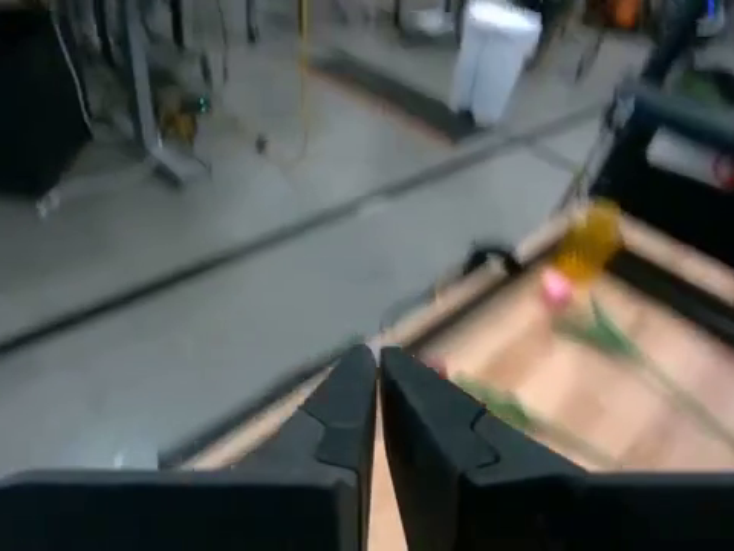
The spot at pixel [250, 176] or the spot at pixel [45, 193]: which one is farther away from the camera?
The spot at pixel [250, 176].
The spot at pixel [97, 118] or the spot at pixel [539, 69]: which one is farther away from the camera?
The spot at pixel [539, 69].
The spot at pixel [231, 227] or the spot at pixel [231, 124]: which one is farther away from the camera?
The spot at pixel [231, 124].
Compute the depth of the spot at pixel [624, 156] in camera coordinates. A rough figure will do. Spell it out.
One hundred forty-eight centimetres.
Estimate the true distance between the spot at pixel [231, 227] and the spot at pixel [539, 69]. A rough figure will do. Spell it out.
Three hundred thirty-four centimetres.
Distance from the spot at pixel [231, 124] to the spot at pixel [624, 156]? A rough figure will do. Spell it out.
One hundred ninety-seven centimetres.
